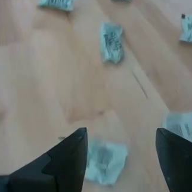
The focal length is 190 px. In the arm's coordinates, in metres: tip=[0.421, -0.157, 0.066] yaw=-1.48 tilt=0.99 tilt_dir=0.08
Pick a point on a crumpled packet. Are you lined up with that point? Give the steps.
Crumpled packet: at (104, 161)
Where the gripper would land if lowered straight down: (117, 163)
Gap right in the picture ≈ -0.010 m
Gap up in the picture ≈ 0.001 m
Picture right, in the arm's axes = (cos(yaw), sin(yaw)) = (cos(-1.48), sin(-1.48)) = (0.091, -0.996)
Picture up, in the arm's axes = (-sin(yaw), cos(yaw)) = (0.996, 0.091)
Move = gap right × picture right + gap up × picture up = -0.010 × (0.091, -0.996) + 0.001 × (0.996, 0.091) = (0.000, 0.010) m
Target = tip + move = (0.421, -0.157) + (0.000, 0.010) = (0.421, -0.147) m
Distance to move = √(0.000² + 0.010²) = 0.010 m
Lined up (within 0.02 m)? 0.010 < 0.02, so yes
